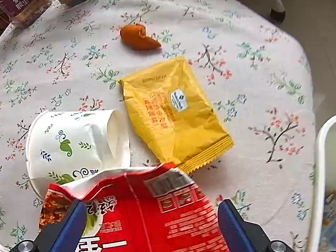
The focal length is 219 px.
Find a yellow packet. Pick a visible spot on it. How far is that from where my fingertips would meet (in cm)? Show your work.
Where the fingertips would meet: at (154, 208), depth ≈ 12.9 cm
Yellow packet: at (174, 115), depth ≈ 19.2 cm
Ahead = object depth − fingertip depth = 19.2 − 12.9 = 6.3 cm
Right of the fingertips ≈ 1.8 cm
Down from the fingertips ≈ -6.6 cm
Straight-line distance = √(ahead² + right² + down²) = √(6.3² + 1.8² + (-6.6)²) = 9.3 cm
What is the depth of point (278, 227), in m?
0.145
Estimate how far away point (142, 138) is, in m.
0.191
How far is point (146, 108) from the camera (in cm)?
19.7
